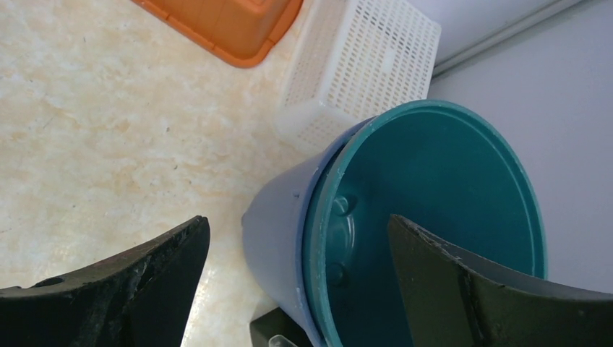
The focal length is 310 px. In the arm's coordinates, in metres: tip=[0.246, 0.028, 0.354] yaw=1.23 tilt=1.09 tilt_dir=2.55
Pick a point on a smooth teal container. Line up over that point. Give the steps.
Smooth teal container: pixel (426, 166)
Where the gripper would land: (198, 224)
Gap right in the image ≈ 0.217 m
Gap up in the image ≈ 0.065 m
Image right, in the arm's axes = (cos(yaw), sin(yaw)) = (cos(1.23), sin(1.23)) = (0.334, 0.942)
Image up, in the arm's axes = (-sin(yaw), cos(yaw)) = (-0.942, 0.334)
Move = gap right × image right + gap up × image up = 0.217 × (0.334, 0.942) + 0.065 × (-0.942, 0.334) = (0.011, 0.226) m
Target = tip + move = (0.246, 0.028) + (0.011, 0.226) = (0.257, 0.254) m
Distance to move = √(0.011² + 0.226²) = 0.226 m
Lined up already (within 0.02 m)? 0.226 ≥ 0.02, so no
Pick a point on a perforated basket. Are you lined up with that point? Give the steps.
Perforated basket: pixel (363, 64)
Where the gripper would land: (198, 224)
Gap right in the image ≈ 0.226 m
Gap up in the image ≈ 0.255 m
Image right, in the arm's axes = (cos(yaw), sin(yaw)) = (cos(1.23), sin(1.23)) = (0.334, 0.942)
Image up, in the arm's axes = (-sin(yaw), cos(yaw)) = (-0.942, 0.334)
Move = gap right × image right + gap up × image up = 0.226 × (0.334, 0.942) + 0.255 × (-0.942, 0.334) = (-0.165, 0.298) m
Target = tip + move = (0.246, 0.028) + (-0.165, 0.298) = (0.081, 0.326) m
Distance to move = √((-0.165)² + 0.298²) = 0.341 m
Lined up (within 0.02 m)? 0.341 ≥ 0.02, so no
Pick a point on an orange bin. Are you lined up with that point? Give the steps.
Orange bin: pixel (237, 27)
Where the gripper would land: (198, 224)
Gap right in the image ≈ 0.029 m
Gap up in the image ≈ 0.284 m
Image right, in the arm's axes = (cos(yaw), sin(yaw)) = (cos(1.23), sin(1.23)) = (0.334, 0.942)
Image up, in the arm's axes = (-sin(yaw), cos(yaw)) = (-0.942, 0.334)
Move = gap right × image right + gap up × image up = 0.029 × (0.334, 0.942) + 0.284 × (-0.942, 0.334) = (-0.258, 0.122) m
Target = tip + move = (0.246, 0.028) + (-0.258, 0.122) = (-0.012, 0.150) m
Distance to move = √((-0.258)² + 0.122²) = 0.285 m
Lined up (within 0.02 m)? 0.285 ≥ 0.02, so no
